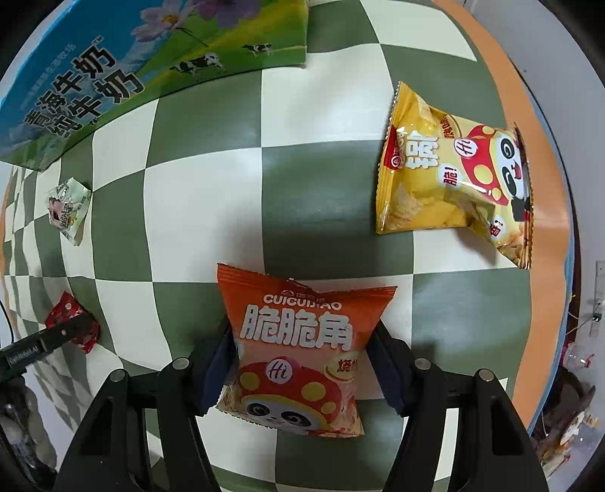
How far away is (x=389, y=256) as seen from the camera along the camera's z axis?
0.373ft

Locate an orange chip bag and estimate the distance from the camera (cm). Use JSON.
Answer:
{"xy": [299, 352], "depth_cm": 8.9}

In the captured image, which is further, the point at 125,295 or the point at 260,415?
the point at 125,295

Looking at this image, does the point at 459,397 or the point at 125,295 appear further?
the point at 125,295

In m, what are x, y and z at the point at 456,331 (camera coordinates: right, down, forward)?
(0.089, 0.044, 0.109)

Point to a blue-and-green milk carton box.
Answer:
(114, 72)

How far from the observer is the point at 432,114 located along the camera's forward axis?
86 mm

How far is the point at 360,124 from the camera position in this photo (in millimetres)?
108

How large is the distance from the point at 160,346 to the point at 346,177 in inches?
6.34

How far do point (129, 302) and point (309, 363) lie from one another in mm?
140

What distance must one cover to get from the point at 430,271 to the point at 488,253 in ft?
0.14

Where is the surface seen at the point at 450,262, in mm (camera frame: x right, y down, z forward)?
(81, 3, 110)

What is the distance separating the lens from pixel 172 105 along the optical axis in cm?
12.1

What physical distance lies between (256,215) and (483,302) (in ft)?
0.47

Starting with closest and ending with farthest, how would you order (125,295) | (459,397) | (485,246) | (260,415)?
(459,397) → (260,415) → (485,246) → (125,295)

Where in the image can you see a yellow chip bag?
(449, 178)

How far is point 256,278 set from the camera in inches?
4.15

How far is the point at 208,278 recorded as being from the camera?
0.416ft

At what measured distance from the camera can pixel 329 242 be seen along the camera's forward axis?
0.12 meters

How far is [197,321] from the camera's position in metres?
0.13
